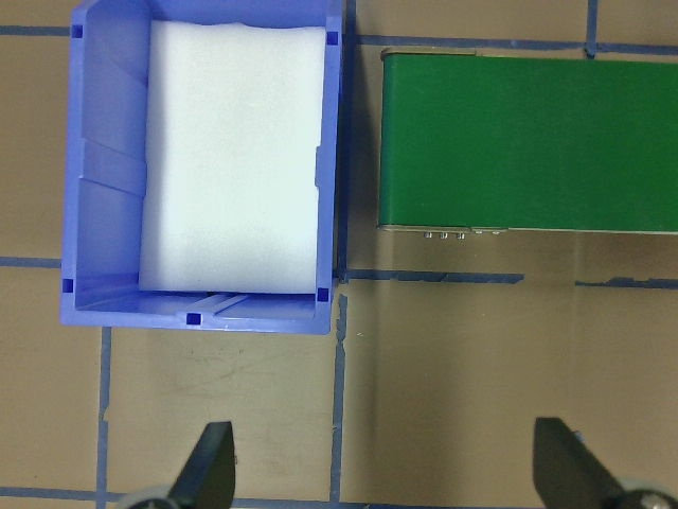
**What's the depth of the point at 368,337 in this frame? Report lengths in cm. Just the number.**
50.0

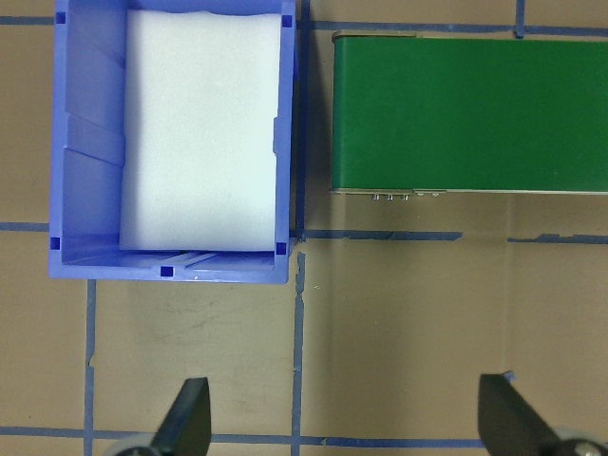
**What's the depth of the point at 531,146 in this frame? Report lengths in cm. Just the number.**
42.7

